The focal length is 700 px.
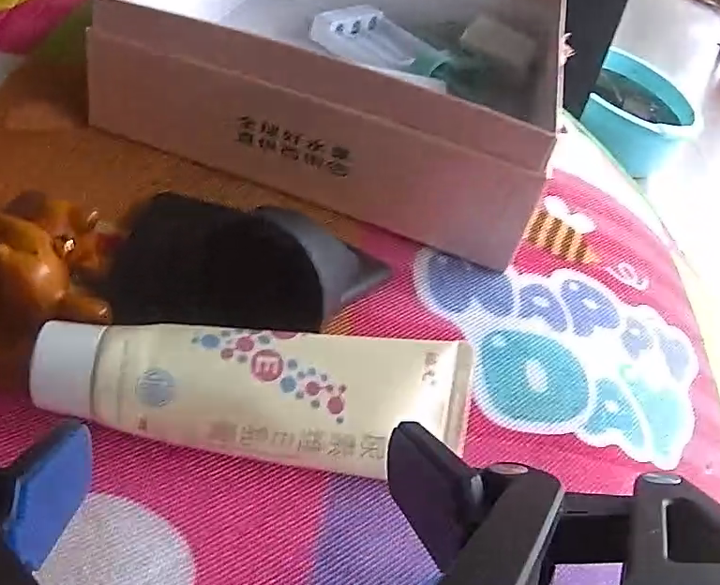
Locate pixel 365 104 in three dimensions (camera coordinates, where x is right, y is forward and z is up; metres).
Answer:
(0.003, 0.259, 0.071)

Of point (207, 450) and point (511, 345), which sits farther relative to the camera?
point (511, 345)

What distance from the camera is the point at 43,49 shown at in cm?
34.7

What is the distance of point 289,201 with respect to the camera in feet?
0.972

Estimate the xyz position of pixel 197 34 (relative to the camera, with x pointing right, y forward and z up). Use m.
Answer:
(-0.062, 0.258, 0.102)

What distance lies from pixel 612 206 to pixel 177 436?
0.889ft

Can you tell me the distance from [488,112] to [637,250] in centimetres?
14.3

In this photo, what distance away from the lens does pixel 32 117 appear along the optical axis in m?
0.300

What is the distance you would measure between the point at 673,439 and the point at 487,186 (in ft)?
0.418

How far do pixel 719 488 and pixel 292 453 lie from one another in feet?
0.604

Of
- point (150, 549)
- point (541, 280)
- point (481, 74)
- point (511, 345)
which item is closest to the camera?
point (150, 549)

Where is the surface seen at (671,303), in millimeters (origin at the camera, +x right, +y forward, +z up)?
(159, 330, -6)

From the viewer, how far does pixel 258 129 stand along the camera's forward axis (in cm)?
27.8

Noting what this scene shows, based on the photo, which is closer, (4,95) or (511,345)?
(511,345)

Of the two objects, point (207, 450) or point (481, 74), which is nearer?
point (207, 450)

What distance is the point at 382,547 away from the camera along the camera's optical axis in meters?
0.198

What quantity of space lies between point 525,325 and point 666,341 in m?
0.081

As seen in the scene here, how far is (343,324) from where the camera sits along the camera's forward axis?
0.254m

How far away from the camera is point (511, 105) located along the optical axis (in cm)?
37.6

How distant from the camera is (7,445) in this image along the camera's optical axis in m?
0.189

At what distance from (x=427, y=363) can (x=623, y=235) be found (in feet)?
0.644

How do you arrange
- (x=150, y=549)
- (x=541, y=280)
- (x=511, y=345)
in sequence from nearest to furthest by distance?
(x=150, y=549), (x=511, y=345), (x=541, y=280)

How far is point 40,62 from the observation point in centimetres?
33.6
